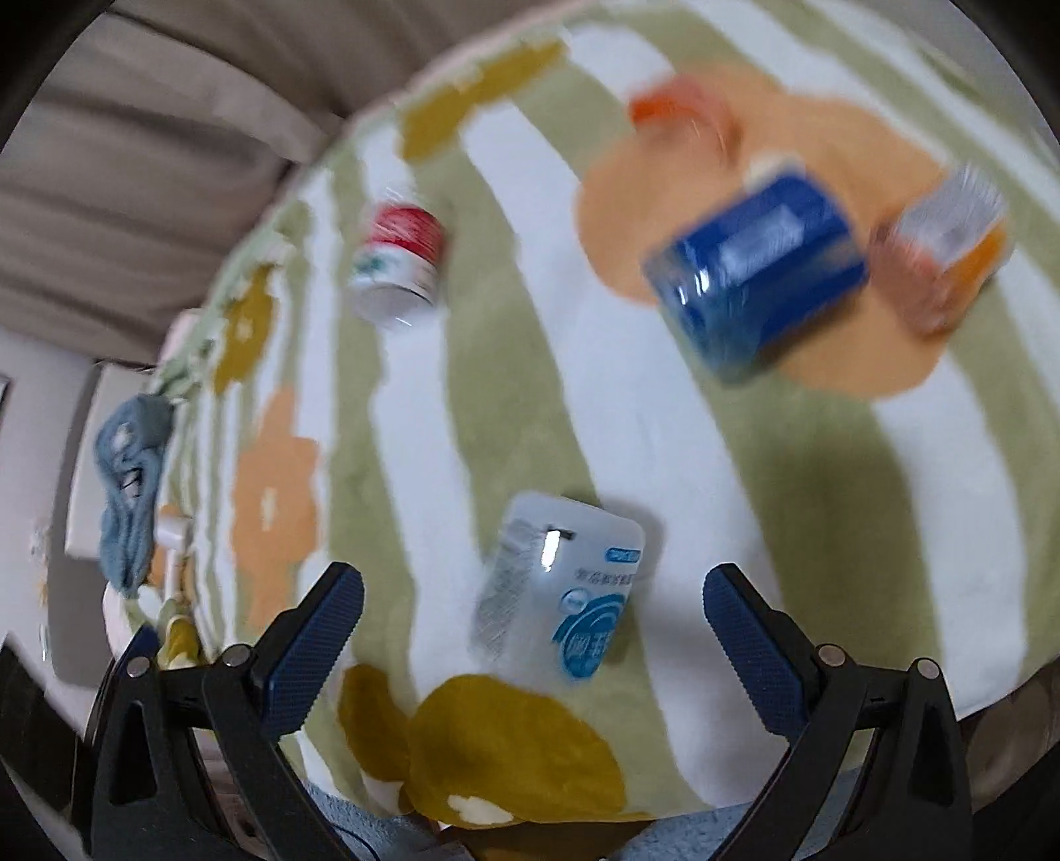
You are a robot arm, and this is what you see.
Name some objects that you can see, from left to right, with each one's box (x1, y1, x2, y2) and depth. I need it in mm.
1. red and white bottle: [348, 189, 445, 326], 266 mm
2. blue bottle: [643, 174, 867, 377], 118 mm

